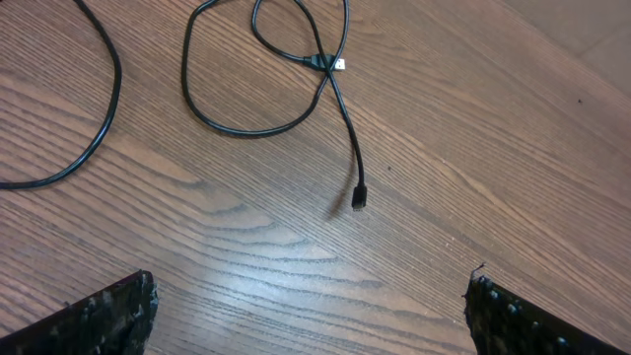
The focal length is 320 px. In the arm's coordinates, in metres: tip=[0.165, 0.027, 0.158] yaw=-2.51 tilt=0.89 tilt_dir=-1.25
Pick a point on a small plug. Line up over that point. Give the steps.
Small plug: pixel (360, 192)
Where the gripper would land: (235, 298)
Error right in the picture ~ 0.095 m
Error up in the picture ~ 0.087 m
Picture right, in the arm's axes = (cos(yaw), sin(yaw)) = (cos(-2.51), sin(-2.51)) = (-0.807, -0.590)
Picture up, in the arm's axes = (-sin(yaw), cos(yaw)) = (0.590, -0.807)
Move = error right * picture right + error up * picture up = 0.095 * (-0.807, -0.590) + 0.087 * (0.590, -0.807) = (-0.025, -0.126) m
New position = tip + move = (0.165, 0.027) + (-0.025, -0.126) = (0.140, -0.099) m
Distance to move = sqrt((-0.025)**2 + (-0.126)**2) = 0.128 m
Lined up before the move (within 0.02 m)? 0.128 >= 0.02, so no
